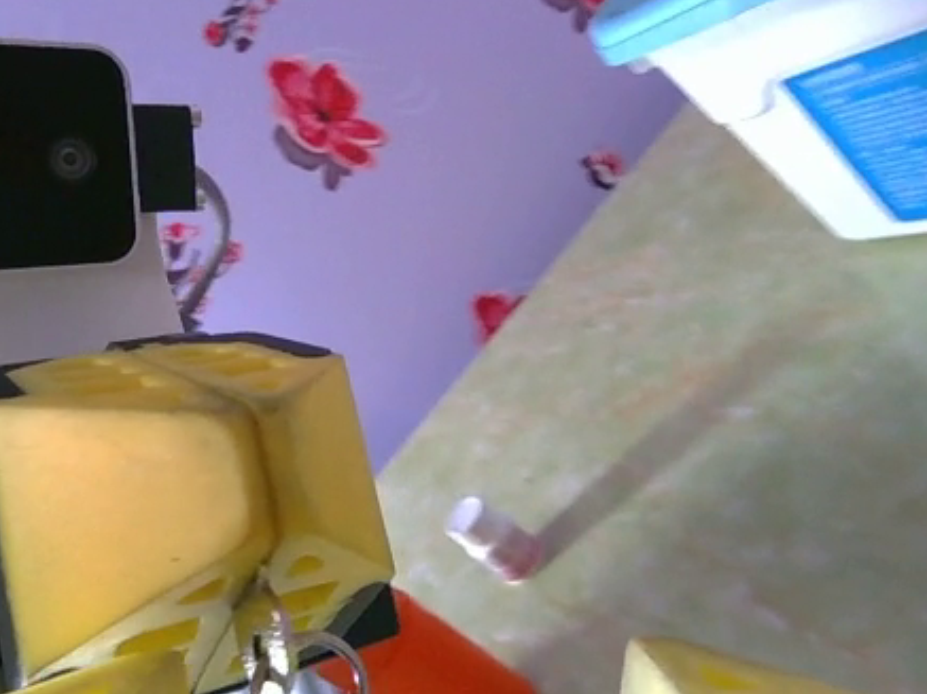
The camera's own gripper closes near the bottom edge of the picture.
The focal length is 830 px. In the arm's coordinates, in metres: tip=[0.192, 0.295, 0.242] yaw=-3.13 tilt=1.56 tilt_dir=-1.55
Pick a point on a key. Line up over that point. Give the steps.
Key: at (257, 652)
Where the gripper would land: (405, 683)
Offset right in the image: about -0.018 m
Offset up in the image: about 0.012 m
Image right, in the arm's axes = (cos(yaw), sin(yaw)) = (cos(-3.13), sin(-3.13)) = (-1.000, -0.012)
Image up, in the arm's axes = (-sin(yaw), cos(yaw)) = (0.012, -1.000)
Move = offset right * image right + offset up * image up = -0.018 * (-1.000, -0.012) + 0.012 * (0.012, -1.000) = (0.018, -0.012) m
New position = tip + move = (0.192, 0.295) + (0.018, -0.012) = (0.210, 0.283) m
Length of the move = sqrt(0.018^2 + (-0.012)^2) = 0.022 m
Lined up before the move (within 0.02 m)? 0.022 >= 0.02, so no
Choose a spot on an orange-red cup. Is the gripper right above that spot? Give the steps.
Orange-red cup: at (448, 692)
Where the gripper would land: (405, 683)
Offset right in the image: about -0.136 m, ignoring height (the point only appears right of the landing spot because of the viewpoint)
Offset up in the image: about 0.198 m
Image right, in the arm's axes = (cos(yaw), sin(yaw)) = (cos(-3.13), sin(-3.13)) = (-1.000, -0.012)
Image up, in the arm's axes = (-sin(yaw), cos(yaw)) = (0.012, -1.000)
Move = offset right * image right + offset up * image up = -0.136 * (-1.000, -0.012) + 0.198 * (0.012, -1.000) = (0.138, -0.196) m
New position = tip + move = (0.192, 0.295) + (0.138, -0.196) = (0.330, 0.099) m
Length of the move = sqrt(0.138^2 + (-0.196)^2) = 0.240 m
Lined up (within 0.02 m)? 0.240 >= 0.02, so no
